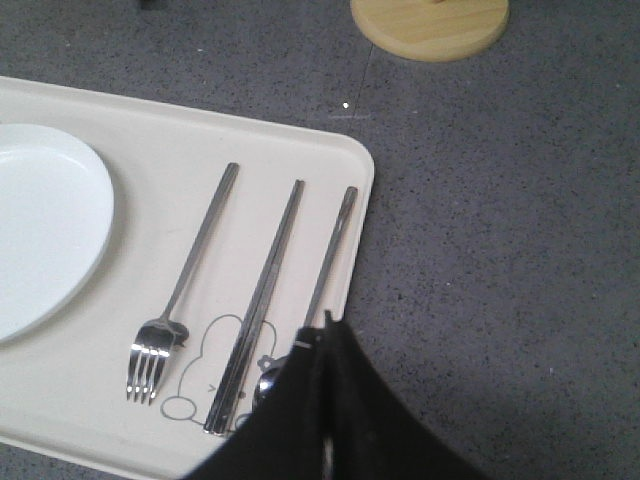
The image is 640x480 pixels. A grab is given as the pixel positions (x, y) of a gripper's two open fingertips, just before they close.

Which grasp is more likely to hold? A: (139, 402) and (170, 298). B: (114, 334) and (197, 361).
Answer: B

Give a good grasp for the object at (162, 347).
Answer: [[121, 342], [188, 358]]

